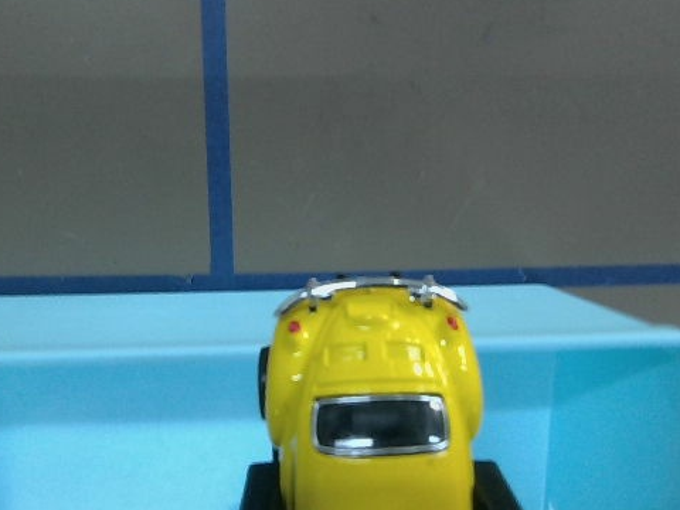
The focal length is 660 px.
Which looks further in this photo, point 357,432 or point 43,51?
point 43,51

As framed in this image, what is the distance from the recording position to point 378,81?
0.280 m

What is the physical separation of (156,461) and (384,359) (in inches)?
8.30

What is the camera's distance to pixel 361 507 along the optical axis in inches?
4.88

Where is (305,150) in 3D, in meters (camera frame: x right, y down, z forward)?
(-0.015, -0.045, 0.283)

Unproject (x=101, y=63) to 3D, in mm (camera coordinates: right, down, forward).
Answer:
(-98, -79, 268)

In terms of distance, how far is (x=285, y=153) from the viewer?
0.927 feet

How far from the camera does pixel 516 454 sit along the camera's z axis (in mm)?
320

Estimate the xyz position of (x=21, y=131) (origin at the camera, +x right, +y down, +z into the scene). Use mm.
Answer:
(-132, -51, 270)

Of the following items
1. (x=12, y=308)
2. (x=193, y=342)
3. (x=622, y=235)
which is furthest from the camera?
(x=622, y=235)

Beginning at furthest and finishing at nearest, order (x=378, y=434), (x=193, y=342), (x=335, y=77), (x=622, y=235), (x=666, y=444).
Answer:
(x=622, y=235) → (x=335, y=77) → (x=666, y=444) → (x=193, y=342) → (x=378, y=434)

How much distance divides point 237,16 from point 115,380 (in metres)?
0.167

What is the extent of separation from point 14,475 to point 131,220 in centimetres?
13.2

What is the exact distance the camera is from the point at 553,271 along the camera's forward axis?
0.999 ft

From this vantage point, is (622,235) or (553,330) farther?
(622,235)

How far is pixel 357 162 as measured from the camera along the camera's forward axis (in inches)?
11.26

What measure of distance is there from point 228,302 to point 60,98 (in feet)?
0.359

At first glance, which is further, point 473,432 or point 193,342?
point 193,342

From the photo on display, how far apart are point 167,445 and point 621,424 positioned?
0.195 metres

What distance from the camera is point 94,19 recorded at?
0.868 ft

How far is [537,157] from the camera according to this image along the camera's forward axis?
0.962 ft

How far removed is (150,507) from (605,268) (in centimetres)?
24.0

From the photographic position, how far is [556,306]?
0.256m
